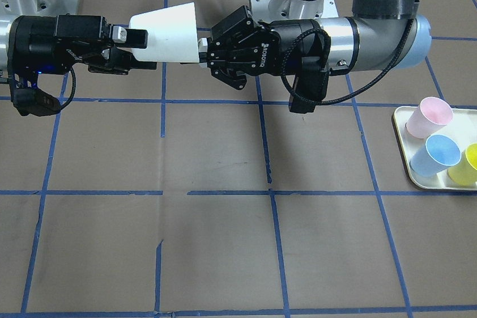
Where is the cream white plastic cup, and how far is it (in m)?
(173, 37), 0.481 m
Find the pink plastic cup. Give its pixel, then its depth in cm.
(432, 113), 93.4 cm
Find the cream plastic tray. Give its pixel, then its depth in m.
(408, 143), 0.939 m
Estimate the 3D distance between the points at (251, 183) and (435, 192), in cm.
41.1
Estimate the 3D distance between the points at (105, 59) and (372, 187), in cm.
65.7
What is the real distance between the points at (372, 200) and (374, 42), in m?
0.46
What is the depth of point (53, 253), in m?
0.78
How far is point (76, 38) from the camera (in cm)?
45.7
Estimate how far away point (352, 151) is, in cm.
92.3
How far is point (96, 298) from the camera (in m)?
0.74
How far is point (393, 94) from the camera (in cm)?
101.0
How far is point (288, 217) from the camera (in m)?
0.84
